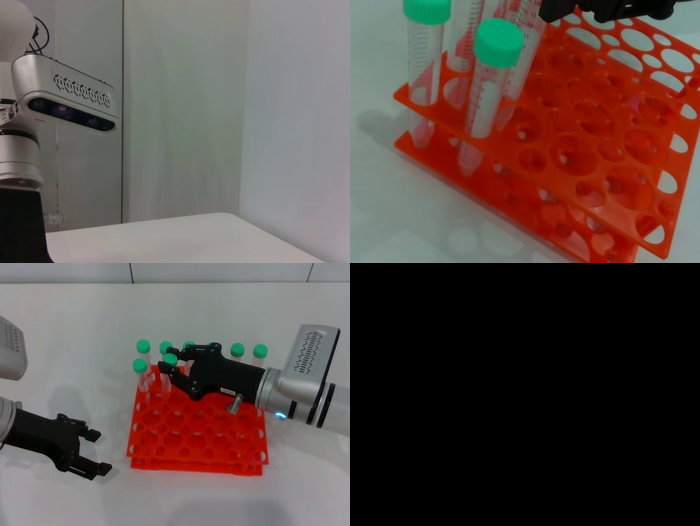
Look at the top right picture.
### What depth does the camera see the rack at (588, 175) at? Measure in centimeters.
19.1cm

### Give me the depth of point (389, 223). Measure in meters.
0.206m

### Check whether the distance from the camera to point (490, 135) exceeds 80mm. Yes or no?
Yes

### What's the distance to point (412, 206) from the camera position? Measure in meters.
0.216m

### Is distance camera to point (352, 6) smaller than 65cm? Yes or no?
Yes

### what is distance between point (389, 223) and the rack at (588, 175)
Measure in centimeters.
11.0cm

